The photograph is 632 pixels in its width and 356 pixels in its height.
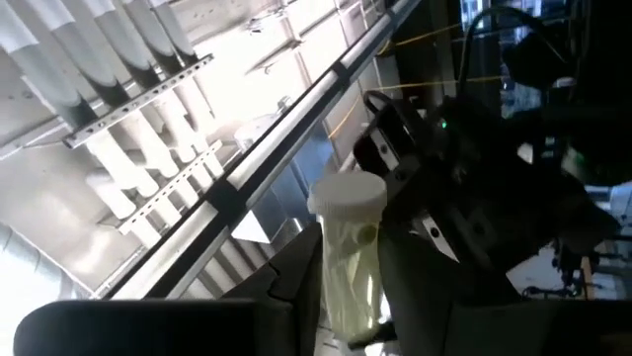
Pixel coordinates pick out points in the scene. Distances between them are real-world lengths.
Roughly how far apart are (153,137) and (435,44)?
12.334 feet

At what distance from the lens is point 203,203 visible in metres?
1.168

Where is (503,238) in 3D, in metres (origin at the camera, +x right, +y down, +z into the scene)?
(0.096, 0.030, 0.166)

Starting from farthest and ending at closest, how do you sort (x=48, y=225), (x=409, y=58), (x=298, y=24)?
(x=409, y=58) → (x=298, y=24) → (x=48, y=225)

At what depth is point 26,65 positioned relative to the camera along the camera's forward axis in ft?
3.171

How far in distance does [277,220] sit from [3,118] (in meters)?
1.267

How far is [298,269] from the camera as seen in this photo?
0.071 meters

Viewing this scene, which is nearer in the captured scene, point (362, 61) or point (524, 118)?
point (524, 118)

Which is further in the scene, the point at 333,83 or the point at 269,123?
the point at 333,83

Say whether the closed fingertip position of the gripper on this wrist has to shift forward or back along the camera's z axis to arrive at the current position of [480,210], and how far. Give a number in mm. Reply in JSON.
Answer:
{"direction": "forward", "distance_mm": 64}

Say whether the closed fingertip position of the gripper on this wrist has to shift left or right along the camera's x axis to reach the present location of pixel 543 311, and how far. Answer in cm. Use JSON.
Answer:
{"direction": "right", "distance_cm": 1.6}

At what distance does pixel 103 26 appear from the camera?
3.592 feet

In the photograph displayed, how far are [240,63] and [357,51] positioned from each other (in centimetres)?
87.3

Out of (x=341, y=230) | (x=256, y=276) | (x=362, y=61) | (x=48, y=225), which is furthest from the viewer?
(x=362, y=61)

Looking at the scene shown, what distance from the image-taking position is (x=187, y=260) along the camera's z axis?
1049 mm

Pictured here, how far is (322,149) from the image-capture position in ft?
7.341

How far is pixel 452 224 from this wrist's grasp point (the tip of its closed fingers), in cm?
9.3

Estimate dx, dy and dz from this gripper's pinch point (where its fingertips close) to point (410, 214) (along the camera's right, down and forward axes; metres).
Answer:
(0.036, -0.002, 0.051)

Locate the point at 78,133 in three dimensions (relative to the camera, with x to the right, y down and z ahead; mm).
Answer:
(-762, -152, 1001)

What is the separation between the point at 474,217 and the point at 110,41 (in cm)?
137.5

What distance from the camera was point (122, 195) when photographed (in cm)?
140.3

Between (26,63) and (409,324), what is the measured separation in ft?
4.366

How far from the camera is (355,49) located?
2.388 meters

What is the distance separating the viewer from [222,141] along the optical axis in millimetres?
2018

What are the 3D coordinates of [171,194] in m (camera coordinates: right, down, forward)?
(-0.756, 0.067, 1.629)

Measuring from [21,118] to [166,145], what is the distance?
1.737 feet

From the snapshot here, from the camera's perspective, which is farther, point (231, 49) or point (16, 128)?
point (231, 49)
